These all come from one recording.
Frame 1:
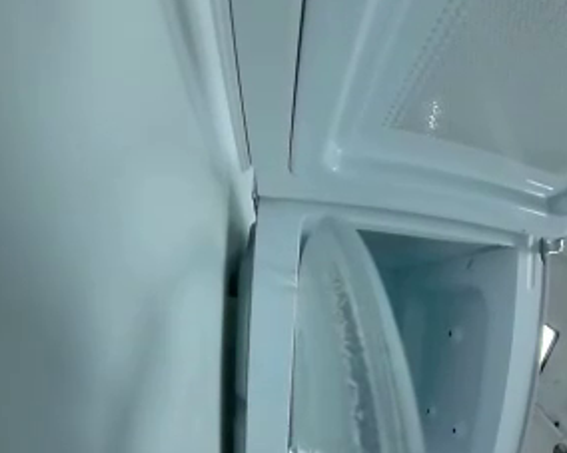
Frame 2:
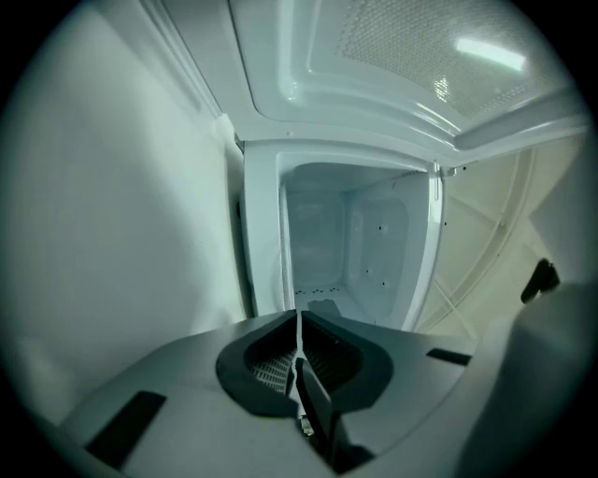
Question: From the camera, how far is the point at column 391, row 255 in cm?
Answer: approx. 21.8 centimeters

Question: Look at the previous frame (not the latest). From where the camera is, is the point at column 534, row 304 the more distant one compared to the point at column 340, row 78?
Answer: yes

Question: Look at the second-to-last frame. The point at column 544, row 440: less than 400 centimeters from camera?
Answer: yes

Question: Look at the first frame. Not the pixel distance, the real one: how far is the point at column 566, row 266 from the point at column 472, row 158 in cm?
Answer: approx. 342.7 centimeters

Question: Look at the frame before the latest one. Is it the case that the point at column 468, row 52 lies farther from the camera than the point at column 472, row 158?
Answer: no

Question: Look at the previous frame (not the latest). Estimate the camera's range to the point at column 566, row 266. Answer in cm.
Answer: approx. 226.3 centimeters

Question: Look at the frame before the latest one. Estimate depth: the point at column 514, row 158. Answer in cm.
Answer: approx. 13.4 centimeters

